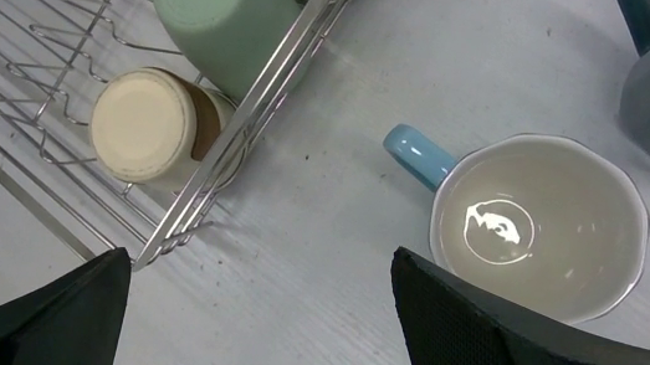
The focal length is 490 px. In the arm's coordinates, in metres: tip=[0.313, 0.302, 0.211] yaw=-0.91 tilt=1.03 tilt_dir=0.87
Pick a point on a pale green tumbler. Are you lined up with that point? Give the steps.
Pale green tumbler: pixel (225, 9)
Spot straight below the gripper: (353, 243)
Error right in the image ≈ -0.039 m
Error up in the image ≈ 0.111 m
Image right, in the arm's axes = (cos(yaw), sin(yaw)) = (cos(-0.91), sin(-0.91)) = (0.614, -0.790)
Image up, in the arm's axes = (-sin(yaw), cos(yaw)) = (0.790, 0.614)
Move = error right × image right + error up × image up = -0.039 × (0.614, -0.790) + 0.111 × (0.790, 0.614) = (0.064, 0.099) m
Goal = tip + move = (0.313, 0.302) + (0.064, 0.099) = (0.377, 0.401) m
Length of the move = √(0.064² + 0.099²) = 0.118 m
Lined up (within 0.02 m)? 0.118 ≥ 0.02, so no
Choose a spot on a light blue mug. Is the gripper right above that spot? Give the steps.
Light blue mug: pixel (577, 221)
Spot straight below the gripper: (353, 243)
Error right in the image ≈ 0.113 m
Error up in the image ≈ 0.010 m
Image right, in the arm's axes = (cos(yaw), sin(yaw)) = (cos(-0.91), sin(-0.91)) = (0.614, -0.790)
Image up, in the arm's axes = (-sin(yaw), cos(yaw)) = (0.790, 0.614)
Move = error right × image right + error up × image up = 0.113 × (0.614, -0.790) + 0.010 × (0.790, 0.614) = (0.077, -0.083) m
Goal = tip + move = (0.313, 0.302) + (0.077, -0.083) = (0.390, 0.219) m
Length of the move = √(0.077² + (-0.083)²) = 0.113 m
Lined up (within 0.02 m)? 0.113 ≥ 0.02, so no
